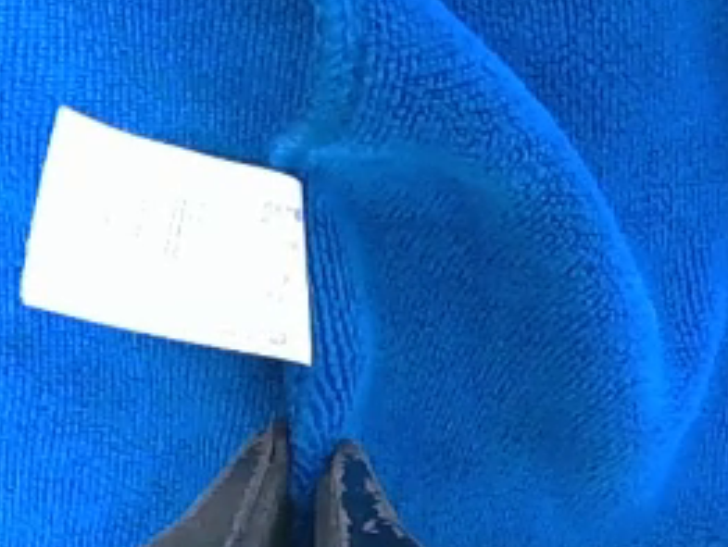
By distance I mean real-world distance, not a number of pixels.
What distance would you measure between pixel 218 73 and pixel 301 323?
36 mm

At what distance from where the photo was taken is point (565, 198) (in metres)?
0.150

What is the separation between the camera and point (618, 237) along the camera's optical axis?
0.156 meters

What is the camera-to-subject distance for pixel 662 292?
0.167m

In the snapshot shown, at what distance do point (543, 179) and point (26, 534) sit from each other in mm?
91

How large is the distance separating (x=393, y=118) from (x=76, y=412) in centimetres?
6.2

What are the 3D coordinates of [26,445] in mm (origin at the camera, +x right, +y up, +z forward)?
(-49, -25, 156)

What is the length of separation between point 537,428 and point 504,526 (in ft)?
0.061

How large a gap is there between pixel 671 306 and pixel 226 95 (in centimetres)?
7.5

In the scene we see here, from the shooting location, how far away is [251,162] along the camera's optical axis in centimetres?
15.1

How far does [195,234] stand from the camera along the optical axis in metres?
0.150

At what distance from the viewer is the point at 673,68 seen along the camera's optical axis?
0.524ft

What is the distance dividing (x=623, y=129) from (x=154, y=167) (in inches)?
2.68

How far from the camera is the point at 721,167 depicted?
0.542 feet

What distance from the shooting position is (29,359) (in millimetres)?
152

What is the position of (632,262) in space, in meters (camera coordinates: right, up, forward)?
(0.039, 0.001, 0.159)

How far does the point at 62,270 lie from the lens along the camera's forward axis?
0.488 ft

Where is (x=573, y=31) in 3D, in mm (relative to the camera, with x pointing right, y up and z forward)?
(29, 34, 155)
